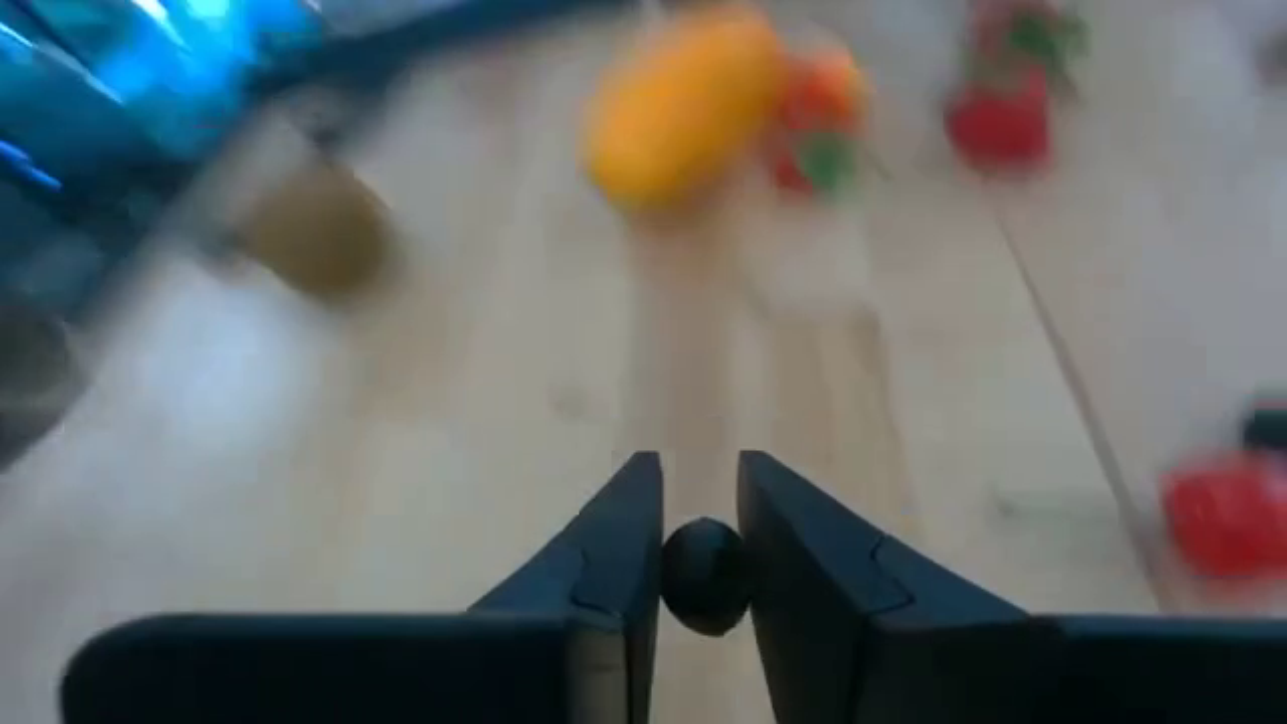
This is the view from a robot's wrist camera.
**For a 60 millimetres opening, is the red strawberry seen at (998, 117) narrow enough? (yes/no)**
Yes

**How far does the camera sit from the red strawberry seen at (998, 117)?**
About 213 millimetres

